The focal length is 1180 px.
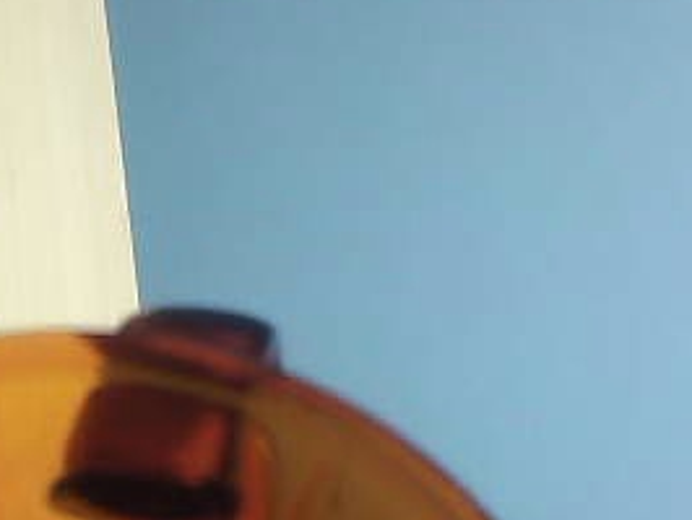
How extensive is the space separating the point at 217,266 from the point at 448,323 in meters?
0.14

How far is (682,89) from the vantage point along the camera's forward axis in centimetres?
61.6

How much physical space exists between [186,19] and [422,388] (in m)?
0.27

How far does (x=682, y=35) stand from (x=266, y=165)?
0.749 ft

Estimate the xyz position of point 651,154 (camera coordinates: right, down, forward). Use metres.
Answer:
(0.152, -0.052, 0.615)

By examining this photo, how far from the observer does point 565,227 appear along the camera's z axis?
0.62m

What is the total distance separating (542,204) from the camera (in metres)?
0.63

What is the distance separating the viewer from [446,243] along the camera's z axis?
640 mm

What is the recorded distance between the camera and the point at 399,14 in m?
0.67

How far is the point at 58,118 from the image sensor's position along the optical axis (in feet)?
2.09

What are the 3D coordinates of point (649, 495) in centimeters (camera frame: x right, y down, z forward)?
(14.6, 11.5, 58.9)

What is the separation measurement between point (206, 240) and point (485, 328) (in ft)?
0.56

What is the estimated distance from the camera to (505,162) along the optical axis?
0.64m

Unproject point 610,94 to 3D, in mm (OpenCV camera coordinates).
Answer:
(134, -84, 627)

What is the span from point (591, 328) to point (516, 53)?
15.2 centimetres

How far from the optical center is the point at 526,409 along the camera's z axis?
61.3 centimetres

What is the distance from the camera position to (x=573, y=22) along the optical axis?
2.096 ft
